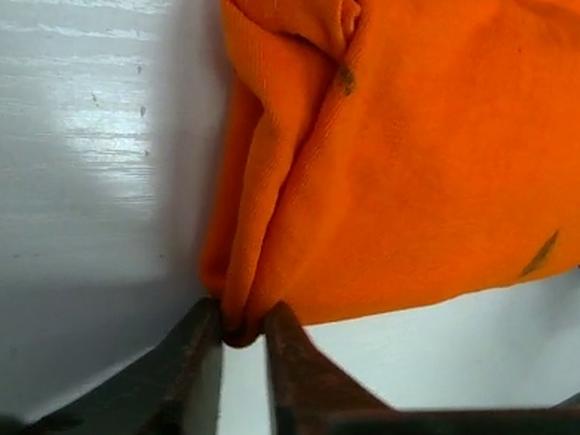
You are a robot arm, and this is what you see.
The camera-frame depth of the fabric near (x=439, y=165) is 0.138 meters.
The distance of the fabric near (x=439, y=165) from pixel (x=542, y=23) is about 0.047 meters.
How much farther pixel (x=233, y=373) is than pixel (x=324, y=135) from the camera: 0.046 meters.
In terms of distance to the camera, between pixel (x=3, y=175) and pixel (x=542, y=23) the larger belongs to pixel (x=542, y=23).
